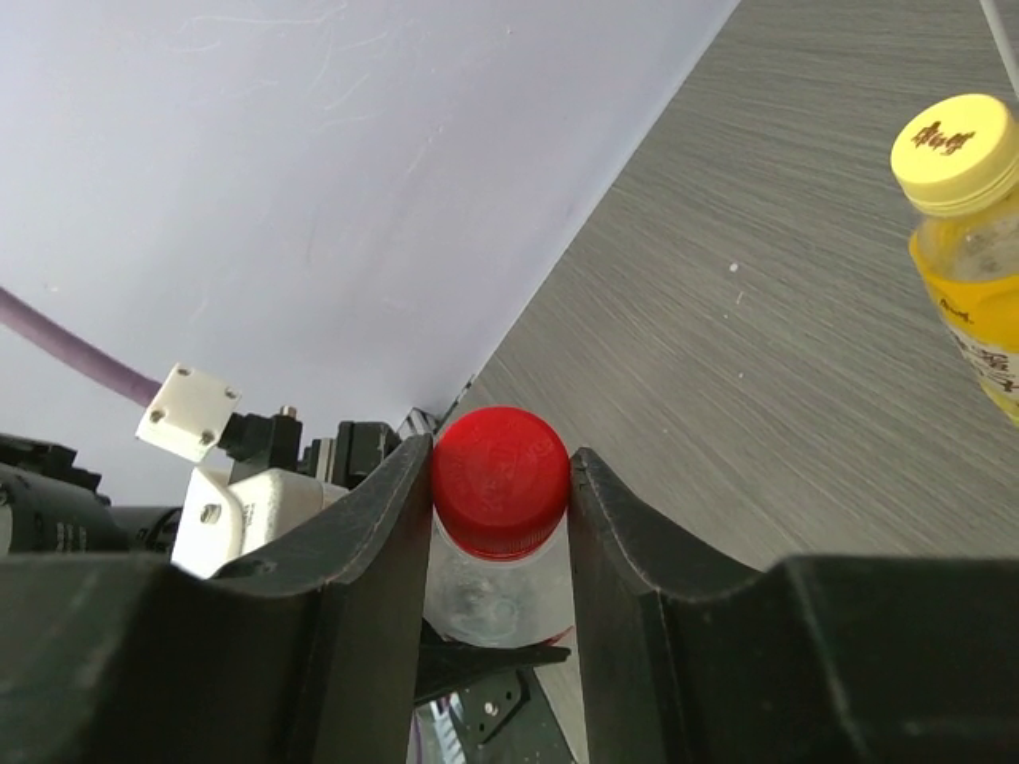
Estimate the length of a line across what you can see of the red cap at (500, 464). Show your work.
True size: about 3.2 cm
Edge pixels: (500, 406), (500, 557)
Size in pixels = 557 - 406 = 151 px
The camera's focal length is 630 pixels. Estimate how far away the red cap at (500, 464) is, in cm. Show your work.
Distance from the camera = focal length * true size / size in pixels = 630 * 3.2 / 151 = 13.4 cm
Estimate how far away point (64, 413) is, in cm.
64.6
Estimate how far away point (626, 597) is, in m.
0.070
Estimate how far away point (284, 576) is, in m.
0.069
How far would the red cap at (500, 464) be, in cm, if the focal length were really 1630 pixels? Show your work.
Distance from the camera = focal length * true size / size in pixels = 1630 * 3.2 / 151 = 34.5 cm
